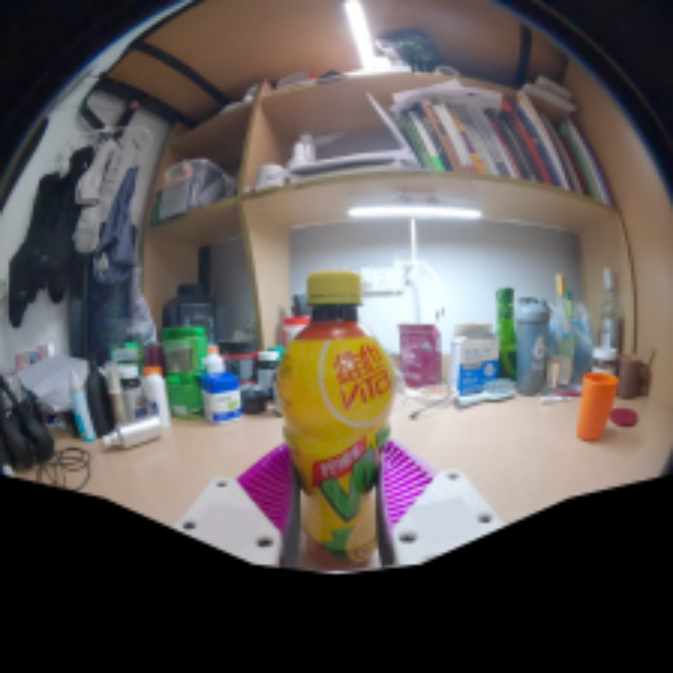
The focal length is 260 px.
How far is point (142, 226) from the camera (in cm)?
61.5
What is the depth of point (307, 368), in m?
0.097
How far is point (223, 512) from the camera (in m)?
0.069
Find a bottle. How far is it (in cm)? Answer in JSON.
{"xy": [334, 383], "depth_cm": 9.5}
